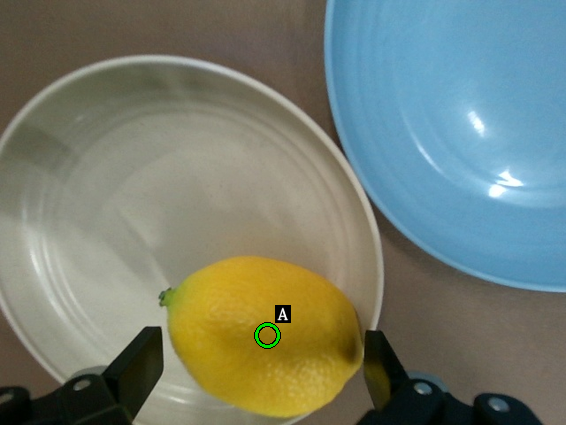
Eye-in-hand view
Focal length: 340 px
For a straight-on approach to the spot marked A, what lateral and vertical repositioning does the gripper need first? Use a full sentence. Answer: To point right at the spot marked A, I need to shift 0.003 metres right and 0.019 metres up.
